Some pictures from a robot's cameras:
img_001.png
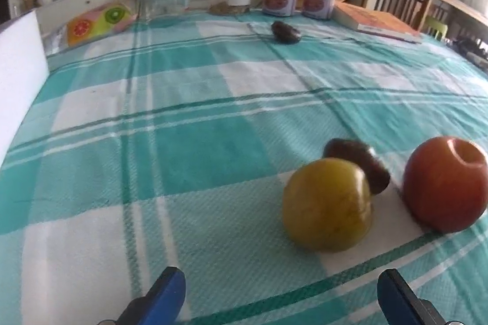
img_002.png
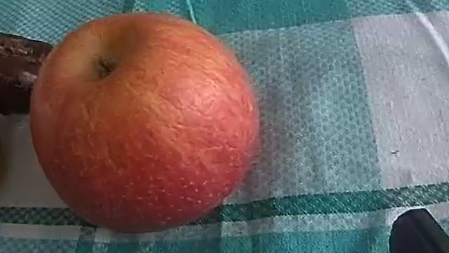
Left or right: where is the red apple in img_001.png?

Right

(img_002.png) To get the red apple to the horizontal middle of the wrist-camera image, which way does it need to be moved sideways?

Right

